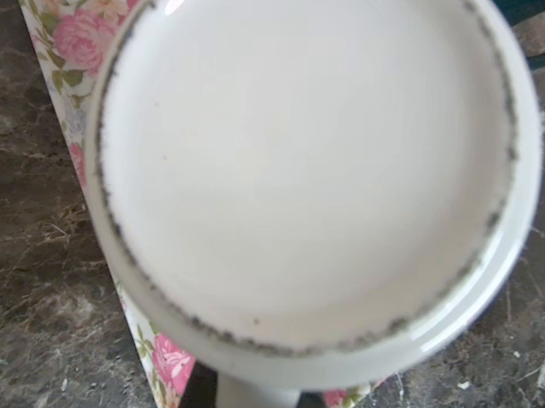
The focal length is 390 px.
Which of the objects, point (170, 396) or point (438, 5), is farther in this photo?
point (170, 396)

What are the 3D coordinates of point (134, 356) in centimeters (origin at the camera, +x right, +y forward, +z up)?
(-6.3, 18.0, -6.4)

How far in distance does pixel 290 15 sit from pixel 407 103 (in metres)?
0.02

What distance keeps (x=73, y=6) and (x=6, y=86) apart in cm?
4.9

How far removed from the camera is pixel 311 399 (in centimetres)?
7.2

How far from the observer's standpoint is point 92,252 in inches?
6.89

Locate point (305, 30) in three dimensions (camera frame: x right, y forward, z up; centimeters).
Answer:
(0.5, 5.8, 2.6)

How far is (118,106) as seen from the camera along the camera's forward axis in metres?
0.06

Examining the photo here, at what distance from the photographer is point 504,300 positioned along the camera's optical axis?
0.980 ft

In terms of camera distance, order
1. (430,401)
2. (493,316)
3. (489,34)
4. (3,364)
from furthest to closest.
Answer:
1. (493,316)
2. (430,401)
3. (3,364)
4. (489,34)

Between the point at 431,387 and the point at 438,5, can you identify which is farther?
the point at 431,387

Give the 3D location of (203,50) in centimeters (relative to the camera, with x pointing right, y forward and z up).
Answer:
(-1.1, 6.0, 2.3)

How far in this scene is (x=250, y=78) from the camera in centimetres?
5.9

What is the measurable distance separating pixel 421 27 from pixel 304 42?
0.02 m

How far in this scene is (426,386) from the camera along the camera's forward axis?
10.09 inches

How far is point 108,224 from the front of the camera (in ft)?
0.20

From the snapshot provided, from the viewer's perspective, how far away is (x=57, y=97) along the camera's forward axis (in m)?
0.16

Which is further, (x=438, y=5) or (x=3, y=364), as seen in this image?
(x=3, y=364)

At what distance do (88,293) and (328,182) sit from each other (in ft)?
0.50

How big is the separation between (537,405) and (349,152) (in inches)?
13.06

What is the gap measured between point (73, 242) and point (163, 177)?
13.4cm

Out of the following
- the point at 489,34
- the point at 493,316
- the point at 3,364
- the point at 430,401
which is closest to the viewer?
the point at 489,34

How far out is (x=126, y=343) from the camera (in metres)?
0.18
